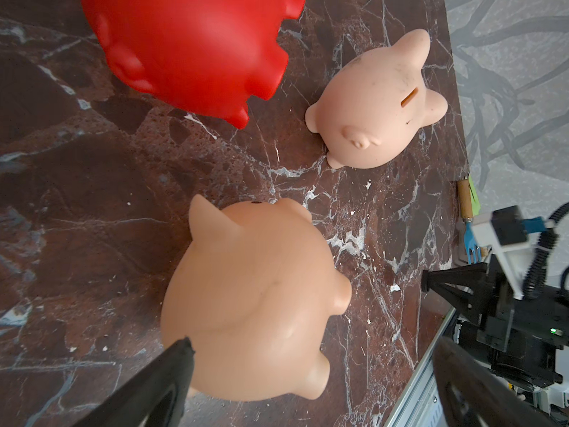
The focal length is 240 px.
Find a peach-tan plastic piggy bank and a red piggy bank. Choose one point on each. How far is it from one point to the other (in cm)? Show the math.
Peach-tan plastic piggy bank: at (376, 103), depth ≈ 20.5 cm
Red piggy bank: at (196, 52), depth ≈ 11.9 cm
Gap across the image ≈ 11.2 cm
Depth gap = 20.5 − 11.9 = 8.6 cm
Straight-line distance = √(gap across the image² + depth gap²) = √(11.2² + 8.6²) = 14.1 cm
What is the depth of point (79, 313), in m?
0.15
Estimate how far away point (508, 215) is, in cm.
25.7
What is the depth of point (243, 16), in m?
0.12
